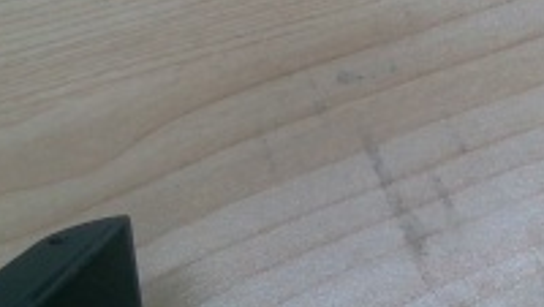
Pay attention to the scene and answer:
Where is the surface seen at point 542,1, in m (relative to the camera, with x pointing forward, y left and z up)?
(0.127, -0.060, 0.034)

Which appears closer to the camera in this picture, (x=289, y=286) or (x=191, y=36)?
(x=289, y=286)

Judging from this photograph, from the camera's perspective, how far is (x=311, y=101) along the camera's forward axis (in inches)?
4.81

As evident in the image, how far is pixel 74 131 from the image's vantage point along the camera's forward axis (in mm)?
127

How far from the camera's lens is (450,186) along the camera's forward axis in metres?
0.11

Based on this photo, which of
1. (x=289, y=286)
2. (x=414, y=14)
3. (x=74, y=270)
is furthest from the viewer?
(x=414, y=14)

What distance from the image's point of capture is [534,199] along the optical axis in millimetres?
105

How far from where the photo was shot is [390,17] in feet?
0.43

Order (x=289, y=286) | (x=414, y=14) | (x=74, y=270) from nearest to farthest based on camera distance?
(x=74, y=270), (x=289, y=286), (x=414, y=14)

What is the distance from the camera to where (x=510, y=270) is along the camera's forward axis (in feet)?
0.33

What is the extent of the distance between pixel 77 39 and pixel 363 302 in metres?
0.09

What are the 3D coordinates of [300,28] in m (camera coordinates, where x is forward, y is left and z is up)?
(0.132, -0.007, 0.027)

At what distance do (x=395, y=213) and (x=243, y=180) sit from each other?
0.03 metres

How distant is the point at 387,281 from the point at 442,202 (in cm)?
1.8

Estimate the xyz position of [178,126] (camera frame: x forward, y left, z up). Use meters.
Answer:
(0.124, 0.018, 0.005)

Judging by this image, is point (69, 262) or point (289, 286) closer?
point (69, 262)

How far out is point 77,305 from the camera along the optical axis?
72 millimetres

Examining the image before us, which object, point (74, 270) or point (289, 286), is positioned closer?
point (74, 270)

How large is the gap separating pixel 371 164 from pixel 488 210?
0.078 ft

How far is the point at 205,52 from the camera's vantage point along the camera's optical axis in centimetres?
13.2

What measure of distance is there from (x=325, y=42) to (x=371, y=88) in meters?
0.02

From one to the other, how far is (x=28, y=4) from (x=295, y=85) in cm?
6.6

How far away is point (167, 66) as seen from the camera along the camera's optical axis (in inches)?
5.19
